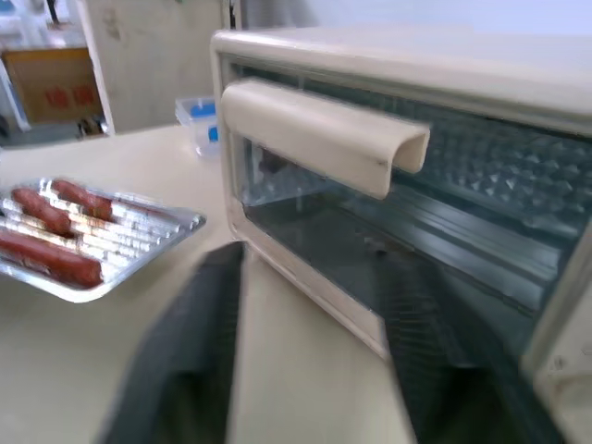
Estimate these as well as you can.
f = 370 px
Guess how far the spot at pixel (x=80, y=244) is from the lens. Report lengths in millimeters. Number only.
340
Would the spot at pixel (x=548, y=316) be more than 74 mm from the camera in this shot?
Yes.
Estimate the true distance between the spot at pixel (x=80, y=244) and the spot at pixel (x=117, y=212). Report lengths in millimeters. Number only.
57
